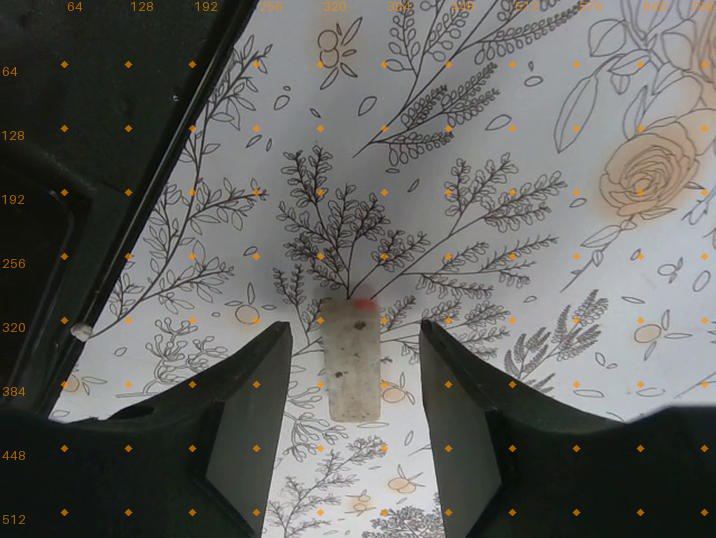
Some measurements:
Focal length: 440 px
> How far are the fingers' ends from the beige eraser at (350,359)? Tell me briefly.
About 1.4 cm straight-line.
